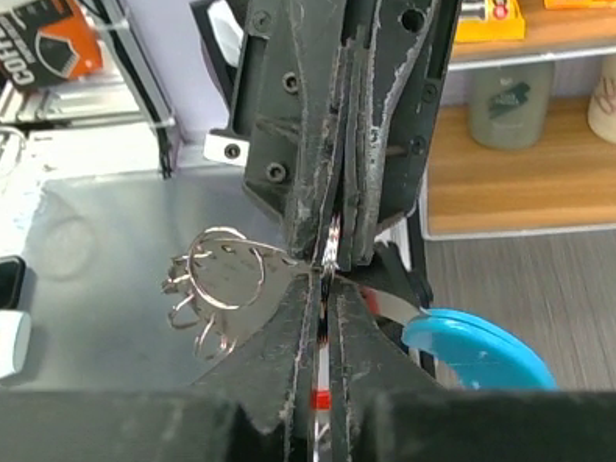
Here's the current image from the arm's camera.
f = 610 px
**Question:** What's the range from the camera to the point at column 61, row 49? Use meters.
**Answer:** approx. 0.880m

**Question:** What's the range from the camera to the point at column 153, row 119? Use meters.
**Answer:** approx. 0.760m

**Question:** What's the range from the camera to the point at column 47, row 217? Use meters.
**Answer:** approx. 0.775m

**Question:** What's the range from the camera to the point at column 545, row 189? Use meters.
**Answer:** approx. 0.671m

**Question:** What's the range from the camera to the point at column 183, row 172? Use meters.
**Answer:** approx. 0.783m

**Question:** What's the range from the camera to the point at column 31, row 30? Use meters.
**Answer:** approx. 0.845m

